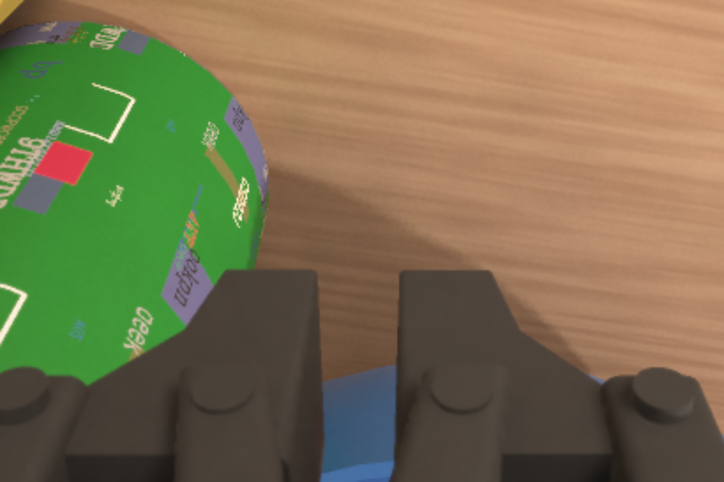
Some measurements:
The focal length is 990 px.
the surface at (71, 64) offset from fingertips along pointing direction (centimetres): 7
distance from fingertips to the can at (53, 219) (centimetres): 5
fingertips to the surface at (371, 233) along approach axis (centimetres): 10
